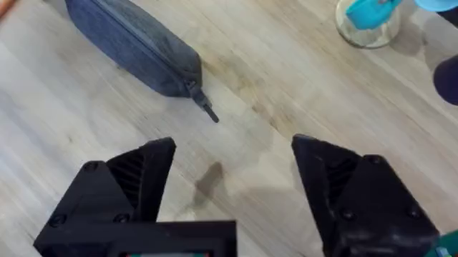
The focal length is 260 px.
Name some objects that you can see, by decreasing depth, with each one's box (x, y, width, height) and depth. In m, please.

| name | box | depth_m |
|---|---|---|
| bright blue plastic object | [346, 0, 55, 30] | 0.330 |
| dark blue pencil case | [66, 0, 153, 122] | 0.312 |

